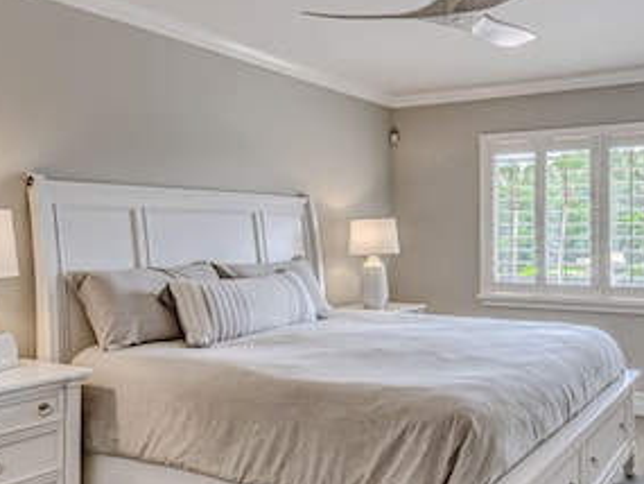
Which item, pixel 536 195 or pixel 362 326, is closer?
pixel 362 326

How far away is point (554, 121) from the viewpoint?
206 inches

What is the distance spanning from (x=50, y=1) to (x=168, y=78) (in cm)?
77

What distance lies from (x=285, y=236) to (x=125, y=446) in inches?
80.8

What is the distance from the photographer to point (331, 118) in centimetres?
544

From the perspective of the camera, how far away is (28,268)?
3530 millimetres

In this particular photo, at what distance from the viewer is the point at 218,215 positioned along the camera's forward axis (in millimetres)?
4378

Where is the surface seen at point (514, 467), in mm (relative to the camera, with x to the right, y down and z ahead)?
(670, 774, 2354)

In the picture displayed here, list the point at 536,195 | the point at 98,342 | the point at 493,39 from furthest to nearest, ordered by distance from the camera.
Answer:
the point at 536,195, the point at 98,342, the point at 493,39

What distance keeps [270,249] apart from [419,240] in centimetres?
179

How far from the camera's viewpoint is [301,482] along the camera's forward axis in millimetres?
2545

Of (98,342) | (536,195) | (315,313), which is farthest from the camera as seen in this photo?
(536,195)

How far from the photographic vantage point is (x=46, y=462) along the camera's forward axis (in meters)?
3.05

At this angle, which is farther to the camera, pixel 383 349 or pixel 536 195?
pixel 536 195

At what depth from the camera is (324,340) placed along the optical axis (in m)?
3.48

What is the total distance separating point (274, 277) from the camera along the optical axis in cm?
411

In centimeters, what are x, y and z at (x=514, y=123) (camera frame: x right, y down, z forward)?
(157, -97, 544)

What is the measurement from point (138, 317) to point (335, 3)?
6.12 feet

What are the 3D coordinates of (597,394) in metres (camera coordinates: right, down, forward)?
(1.33, 0.73, 3.20)

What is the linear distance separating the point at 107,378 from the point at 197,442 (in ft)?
2.02

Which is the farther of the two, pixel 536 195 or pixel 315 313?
pixel 536 195

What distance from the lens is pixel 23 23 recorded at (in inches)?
138

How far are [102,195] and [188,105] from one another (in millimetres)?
871
